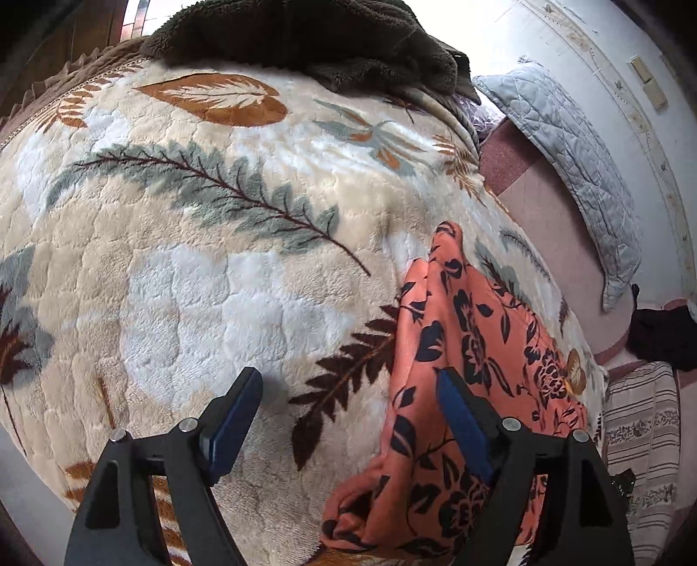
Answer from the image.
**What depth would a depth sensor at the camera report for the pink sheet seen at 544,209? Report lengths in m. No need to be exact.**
about 0.46 metres

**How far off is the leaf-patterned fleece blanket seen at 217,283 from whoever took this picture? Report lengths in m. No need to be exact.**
about 0.13 metres

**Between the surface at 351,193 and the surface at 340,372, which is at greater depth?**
the surface at 351,193

